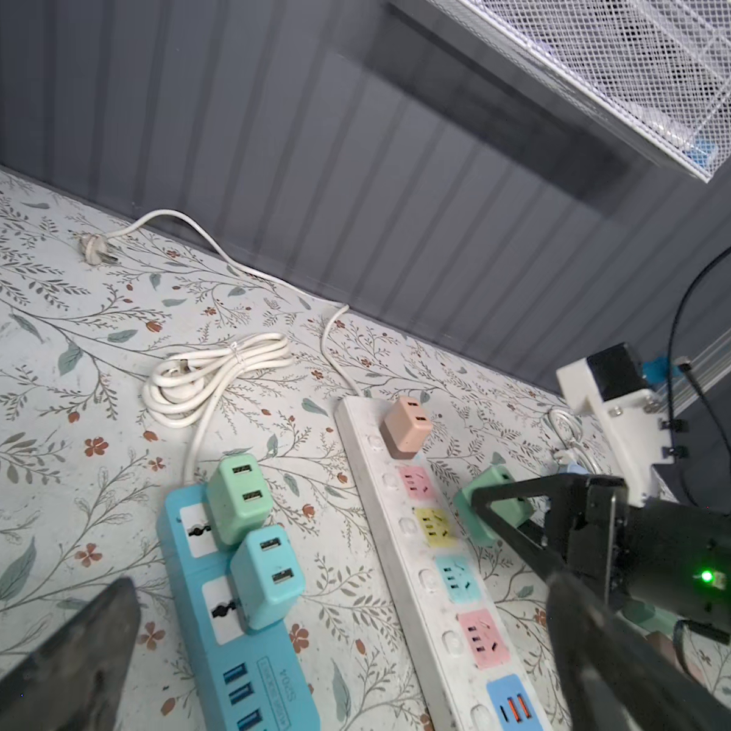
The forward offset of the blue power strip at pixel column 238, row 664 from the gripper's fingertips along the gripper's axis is 0.074 meters.
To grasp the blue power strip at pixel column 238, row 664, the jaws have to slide left.
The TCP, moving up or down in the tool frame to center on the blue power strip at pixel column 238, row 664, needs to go 0.154 meters down.
